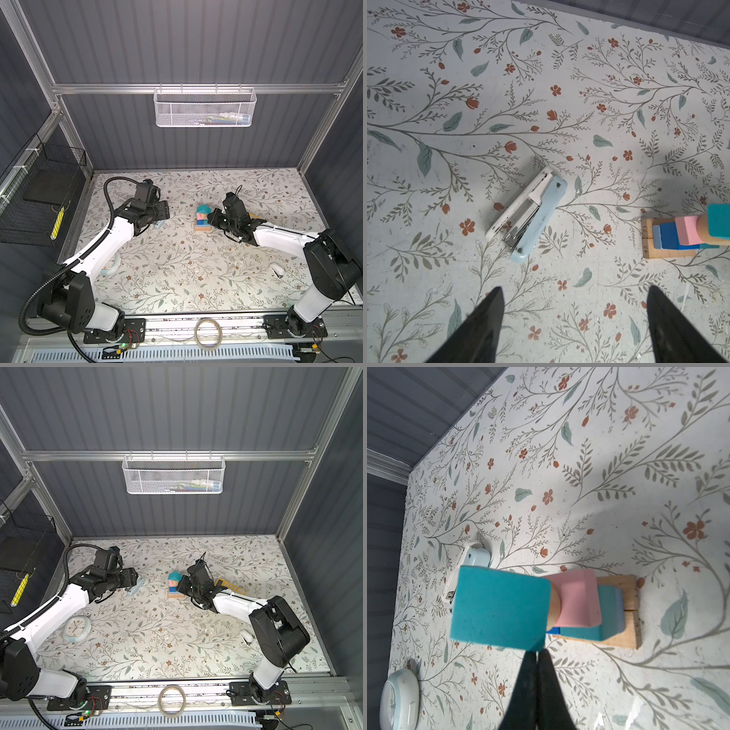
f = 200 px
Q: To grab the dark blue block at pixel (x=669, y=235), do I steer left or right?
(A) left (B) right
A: (B) right
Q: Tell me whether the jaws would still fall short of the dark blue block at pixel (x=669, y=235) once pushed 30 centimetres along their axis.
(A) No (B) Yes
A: (A) No
